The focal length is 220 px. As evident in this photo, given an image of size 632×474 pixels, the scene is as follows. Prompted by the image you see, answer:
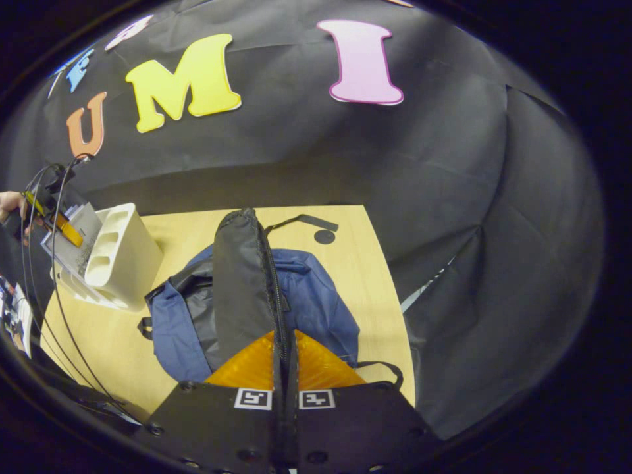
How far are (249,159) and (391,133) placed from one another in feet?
1.237

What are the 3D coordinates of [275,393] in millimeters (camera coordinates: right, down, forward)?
(-14, 73, 63)

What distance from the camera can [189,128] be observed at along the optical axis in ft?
1.435

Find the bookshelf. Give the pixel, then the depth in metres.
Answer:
(122, 263), 0.312 metres

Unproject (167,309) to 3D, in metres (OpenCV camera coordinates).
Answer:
(-0.312, 0.178, 0.344)

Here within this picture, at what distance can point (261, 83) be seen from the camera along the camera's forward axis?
1.183 feet

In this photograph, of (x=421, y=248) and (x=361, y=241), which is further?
(x=421, y=248)

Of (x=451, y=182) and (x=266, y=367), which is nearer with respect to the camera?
(x=266, y=367)

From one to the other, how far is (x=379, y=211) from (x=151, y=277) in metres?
0.698

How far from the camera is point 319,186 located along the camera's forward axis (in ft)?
1.970

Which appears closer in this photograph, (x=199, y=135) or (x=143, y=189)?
(x=199, y=135)

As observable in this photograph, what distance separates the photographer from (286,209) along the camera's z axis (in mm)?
660

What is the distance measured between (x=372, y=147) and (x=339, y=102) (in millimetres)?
154

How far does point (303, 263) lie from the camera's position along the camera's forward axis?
0.431 m

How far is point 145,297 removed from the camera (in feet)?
1.121

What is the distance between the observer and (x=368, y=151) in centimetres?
48.9

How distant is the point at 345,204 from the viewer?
66.0 centimetres

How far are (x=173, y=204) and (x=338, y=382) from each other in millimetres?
781

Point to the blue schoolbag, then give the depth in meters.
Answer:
[313, 296], 0.381 meters
